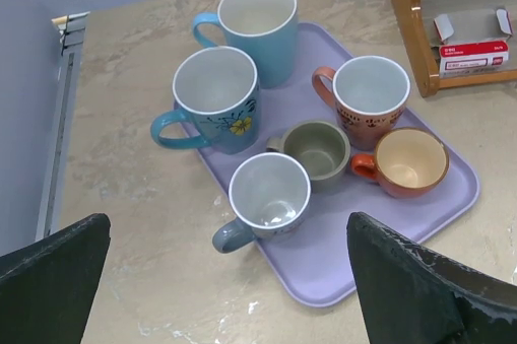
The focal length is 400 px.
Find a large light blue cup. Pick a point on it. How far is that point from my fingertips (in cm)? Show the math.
Where the fingertips would meet: at (226, 222), depth ~ 14.8 cm
Large light blue cup: at (256, 15), depth ~ 46.0 cm
Ahead = object depth - fingertip depth = 46.0 - 14.8 = 31.2 cm
Right of the fingertips ~ 1.7 cm
Down from the fingertips ~ -18.8 cm
Total distance = sqrt(ahead**2 + right**2 + down**2) = sqrt(31.2**2 + 1.7**2 + (-18.8)**2) = 36.5 cm
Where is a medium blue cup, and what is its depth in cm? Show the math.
Position in the image: (215, 86)
Edge pixels: (203, 146), (212, 48)
Apparent span = sqrt((212 - 203)**2 + (146 - 48)**2) = 98 px
Actual span ~ 10.4 cm
Depth = focal length * actual span / apparent span = 400 * 10.4 / 98 = 42.4 cm
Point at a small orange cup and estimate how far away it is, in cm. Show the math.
Position in the image: (409, 161)
Edge pixels: (378, 182), (439, 141)
Apparent span = sqrt((439 - 378)**2 + (182 - 141)**2) = 73 px
Actual span ~ 6.9 cm
Depth = focal length * actual span / apparent span = 400 * 6.9 / 73 = 37.8 cm
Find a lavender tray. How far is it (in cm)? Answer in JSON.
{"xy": [310, 263], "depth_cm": 38.4}
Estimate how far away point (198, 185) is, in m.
0.45
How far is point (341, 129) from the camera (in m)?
0.41
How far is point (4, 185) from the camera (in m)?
0.45
